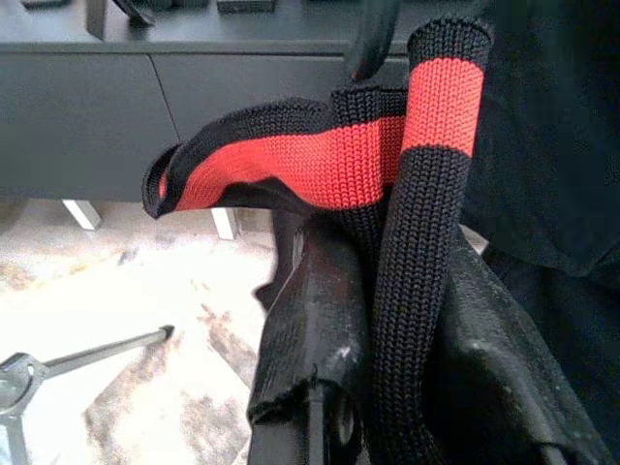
Q: camera to the surface at (131,245) distance pls
Round it.
A: ~41 inches.
Q: what depth is the surface at (148,351) at
Round it.
A: ~33 inches.
Q: Locate a black-and-red garment with one point. If something is missing from the image, reply "unknown".
A: (387,164)
